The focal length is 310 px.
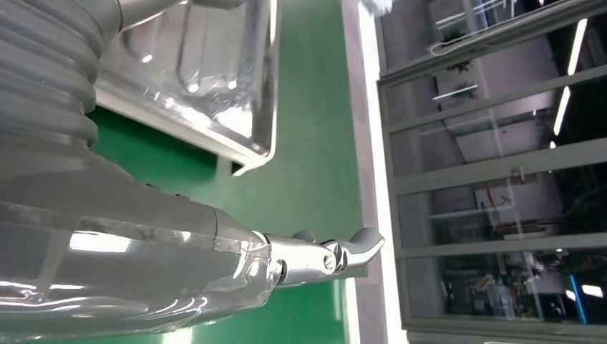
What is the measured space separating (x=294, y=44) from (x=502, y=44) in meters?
2.631

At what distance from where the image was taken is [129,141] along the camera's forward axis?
285 mm

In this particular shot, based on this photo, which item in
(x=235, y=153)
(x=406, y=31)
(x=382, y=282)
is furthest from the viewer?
(x=406, y=31)

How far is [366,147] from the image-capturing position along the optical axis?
247.4 centimetres

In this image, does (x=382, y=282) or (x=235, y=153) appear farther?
(x=382, y=282)

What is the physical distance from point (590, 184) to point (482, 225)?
692 millimetres

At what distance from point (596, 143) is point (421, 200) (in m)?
1.178

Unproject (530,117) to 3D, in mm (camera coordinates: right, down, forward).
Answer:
(1729, -433, 2313)

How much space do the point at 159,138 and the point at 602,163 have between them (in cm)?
269.4

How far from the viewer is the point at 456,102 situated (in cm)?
263.9

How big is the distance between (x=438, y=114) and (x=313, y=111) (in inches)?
95.99

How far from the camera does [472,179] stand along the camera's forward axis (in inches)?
93.54

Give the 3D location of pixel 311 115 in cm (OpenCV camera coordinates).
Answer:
(1.6, -11.0, 56.8)

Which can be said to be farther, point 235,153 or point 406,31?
point 406,31

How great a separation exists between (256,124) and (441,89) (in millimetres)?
2854

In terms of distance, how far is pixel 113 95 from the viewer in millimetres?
201

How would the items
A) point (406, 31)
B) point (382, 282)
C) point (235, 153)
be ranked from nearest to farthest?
point (235, 153) → point (382, 282) → point (406, 31)

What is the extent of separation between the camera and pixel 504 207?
224.1 centimetres

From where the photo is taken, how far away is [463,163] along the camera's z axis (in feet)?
8.215

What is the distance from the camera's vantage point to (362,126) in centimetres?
250.3

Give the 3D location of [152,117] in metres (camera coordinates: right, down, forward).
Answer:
(-0.109, -0.042, 0.222)

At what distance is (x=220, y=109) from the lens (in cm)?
27.2
